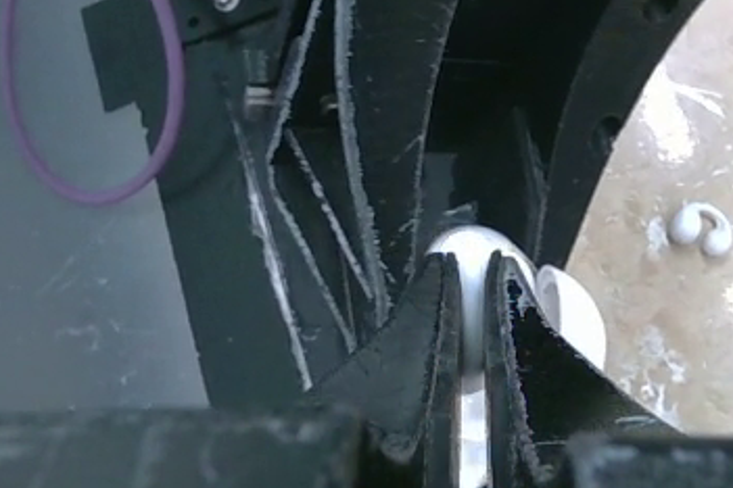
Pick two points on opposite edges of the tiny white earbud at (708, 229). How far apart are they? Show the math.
Physical size ≈ 2.8 cm
Endpoints: (674, 217), (731, 238)
Apparent size = √((731 - 674)² + (238 - 217)²) = 61 px
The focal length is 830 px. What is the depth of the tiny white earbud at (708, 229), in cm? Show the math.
Distance from the camera = focal length · physical size / apparent size = 830 · 2.8 / 61 = 38.1 cm
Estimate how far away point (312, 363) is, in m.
0.380
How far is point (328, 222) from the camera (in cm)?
19.7
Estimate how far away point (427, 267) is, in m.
0.132
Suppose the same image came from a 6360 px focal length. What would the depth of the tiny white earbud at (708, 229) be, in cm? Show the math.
Distance from the camera = focal length · physical size / apparent size = 6360 · 2.8 / 61 = 291.9 cm
